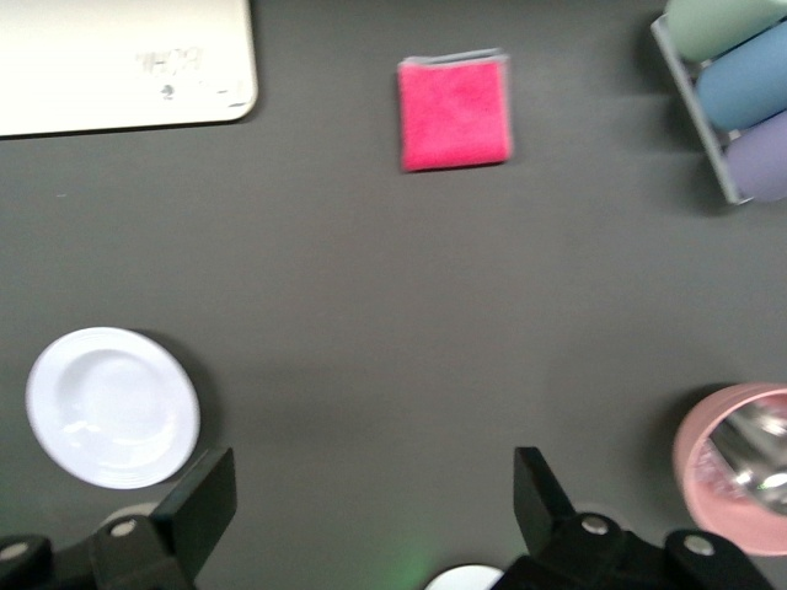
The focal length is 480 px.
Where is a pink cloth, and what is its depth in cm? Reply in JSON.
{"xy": [454, 112], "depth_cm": 51.7}
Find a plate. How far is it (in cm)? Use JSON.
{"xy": [111, 407], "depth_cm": 63.3}
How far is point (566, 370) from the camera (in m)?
0.591
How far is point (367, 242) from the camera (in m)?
0.575
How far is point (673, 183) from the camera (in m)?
0.540
